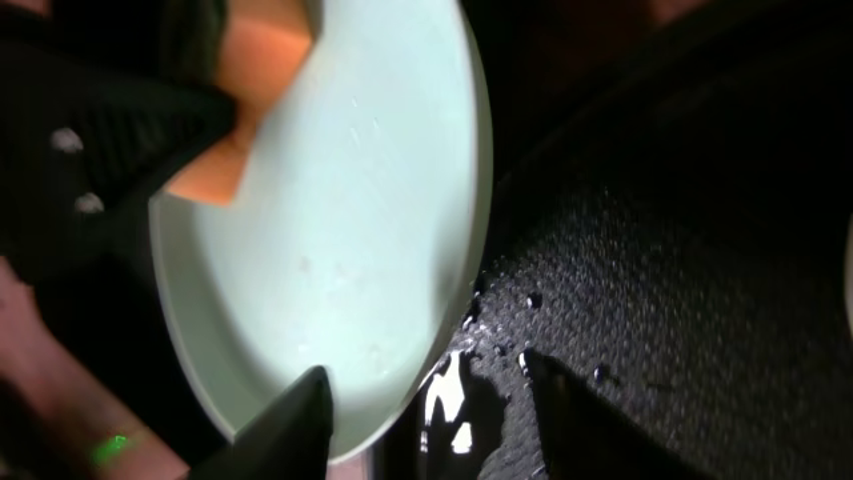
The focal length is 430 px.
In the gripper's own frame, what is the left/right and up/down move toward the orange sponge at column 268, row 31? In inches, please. Left: 2.2 inches, up: 2.9 inches
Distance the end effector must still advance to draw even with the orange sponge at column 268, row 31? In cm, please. 9.6 centimeters
